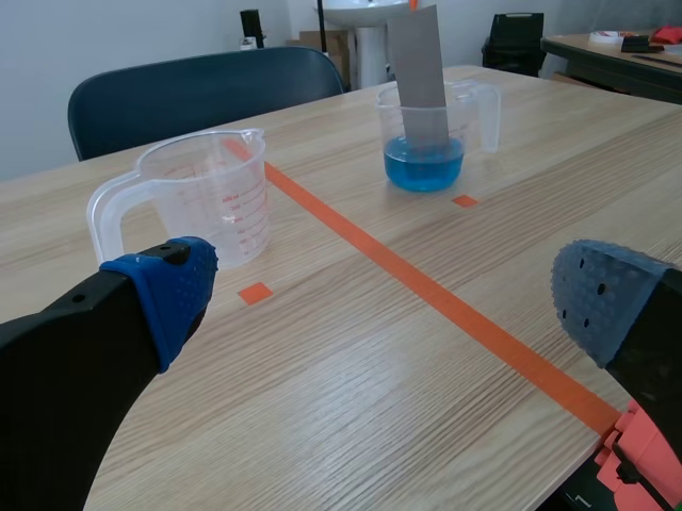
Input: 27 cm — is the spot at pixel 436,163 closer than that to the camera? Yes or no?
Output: No.
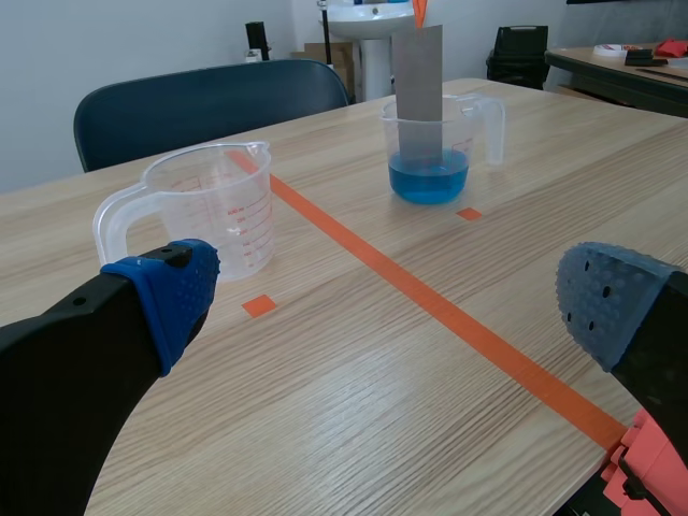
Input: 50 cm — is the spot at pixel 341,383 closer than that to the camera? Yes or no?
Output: Yes.
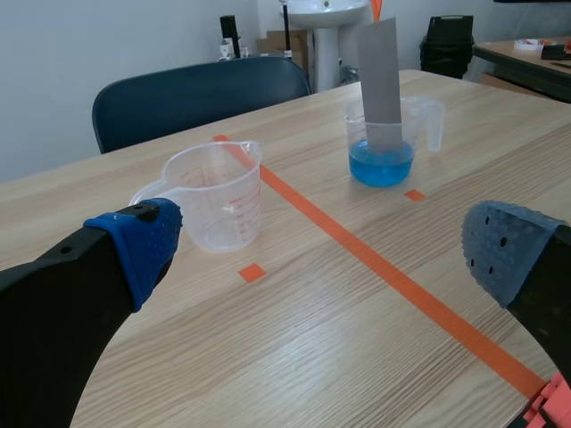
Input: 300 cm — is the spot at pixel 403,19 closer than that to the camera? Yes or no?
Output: Yes.
